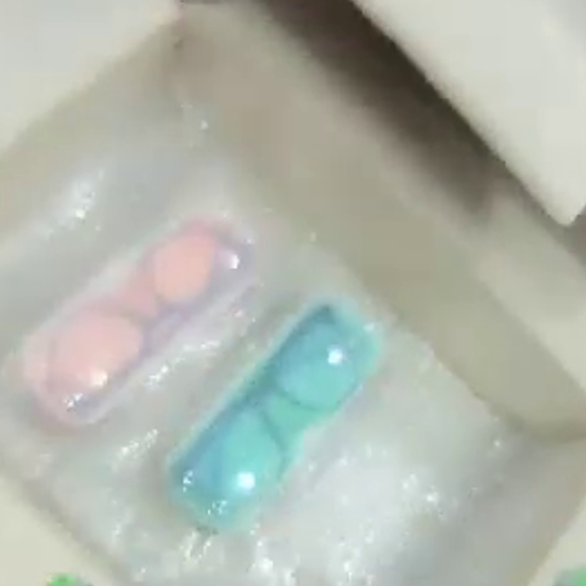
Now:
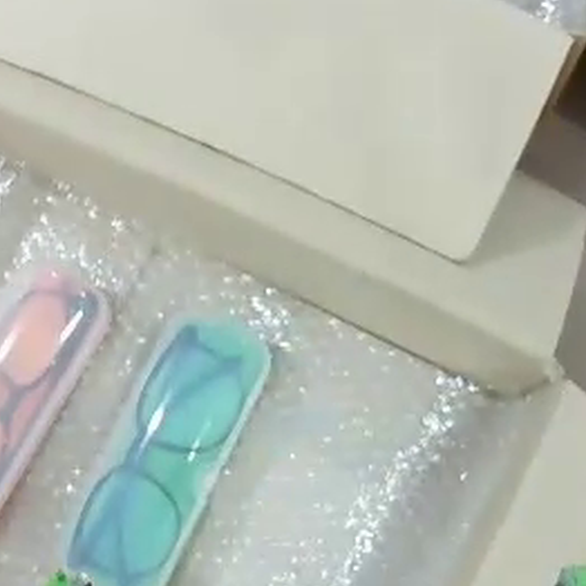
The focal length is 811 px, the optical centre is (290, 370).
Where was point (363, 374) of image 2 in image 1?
[429, 390]
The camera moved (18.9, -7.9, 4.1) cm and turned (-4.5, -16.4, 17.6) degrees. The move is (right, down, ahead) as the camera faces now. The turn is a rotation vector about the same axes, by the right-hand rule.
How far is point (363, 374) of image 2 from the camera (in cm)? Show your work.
In image 1: (429, 390)
Lens distortion: small
Corrected for the turn = (429, 390) rotated by (4.5, 16.4, -17.6) degrees = (674, 240)
Disparity in x = 674 - 363 = 311 px
Pixels from centre = 674 - 290 = 384 px
Depth = (focal length * move right - pixels from centre * move ahead) / disparity = (811 * 18.9 - 384 * 4.1) / 311 = (15327.9 - 1574.4) / 311 = 13753.5 / 311 = 44.2 cm
